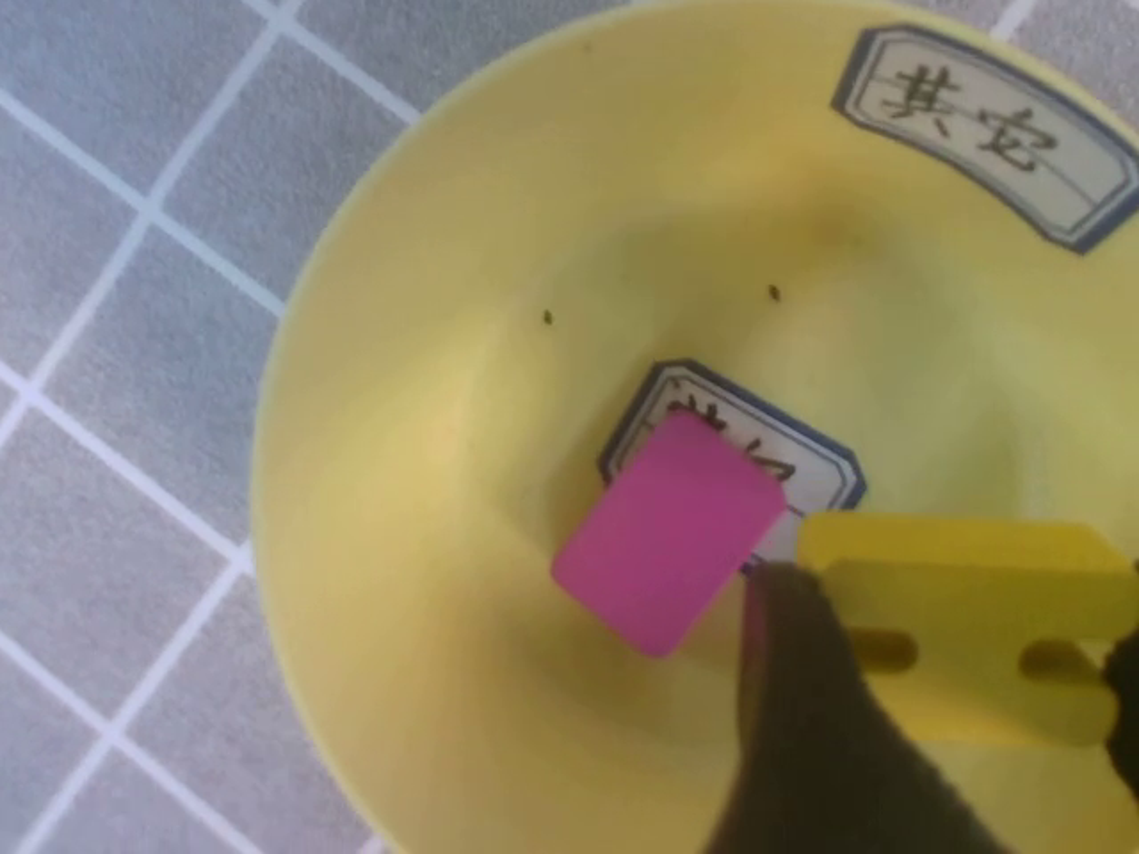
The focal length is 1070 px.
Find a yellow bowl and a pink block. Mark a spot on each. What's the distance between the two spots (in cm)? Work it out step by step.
Yellow bowl: pixel (741, 187), depth: about 16.4 cm
Pink block: pixel (678, 523), depth: about 15.9 cm
Offset in the image plane: about 5.2 cm
Depth offset = 16.4 - 15.9 = 0.5 cm
Straight-line distance = sqrt(offset in the image plane^2 + depth offset^2) = sqrt(5.2^2 + 0.5^2) = 5.2 cm
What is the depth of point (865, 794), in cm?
7.0
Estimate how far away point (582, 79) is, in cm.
13.3
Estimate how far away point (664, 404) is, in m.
0.170
